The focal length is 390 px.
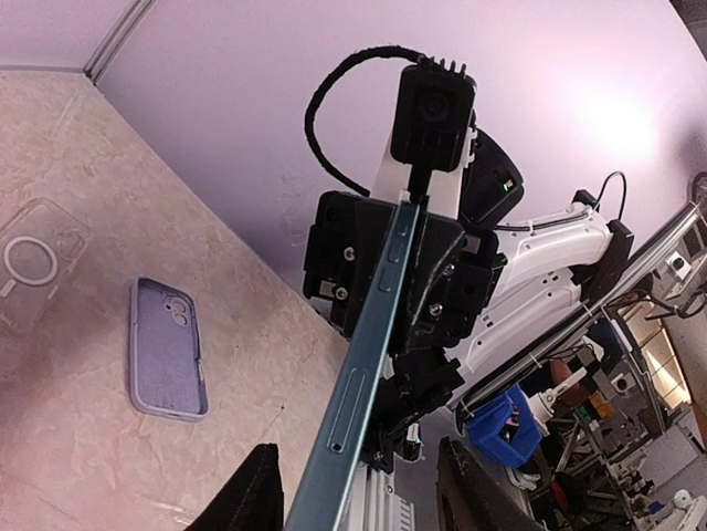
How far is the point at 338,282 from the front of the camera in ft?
0.655

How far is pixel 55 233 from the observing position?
30.5 centimetres

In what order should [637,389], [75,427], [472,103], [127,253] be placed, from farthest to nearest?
[637,389], [127,253], [75,427], [472,103]

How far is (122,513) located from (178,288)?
264mm

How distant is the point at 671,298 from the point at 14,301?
985mm

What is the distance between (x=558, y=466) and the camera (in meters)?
2.878

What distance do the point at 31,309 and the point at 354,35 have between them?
0.578 m

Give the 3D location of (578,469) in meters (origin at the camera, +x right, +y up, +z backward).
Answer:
(2.000, -1.815, -2.769)

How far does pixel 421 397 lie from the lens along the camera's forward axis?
47.5cm

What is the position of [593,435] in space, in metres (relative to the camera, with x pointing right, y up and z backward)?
(2.328, -1.643, -3.066)

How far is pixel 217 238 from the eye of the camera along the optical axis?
1.813ft

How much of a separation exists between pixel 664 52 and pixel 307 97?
2.242ft

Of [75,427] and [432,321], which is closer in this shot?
[432,321]

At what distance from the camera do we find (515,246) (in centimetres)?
34.3

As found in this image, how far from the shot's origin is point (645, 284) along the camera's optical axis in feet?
2.109

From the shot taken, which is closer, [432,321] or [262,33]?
[432,321]

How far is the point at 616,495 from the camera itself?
2.275 metres

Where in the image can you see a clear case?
(33, 267)
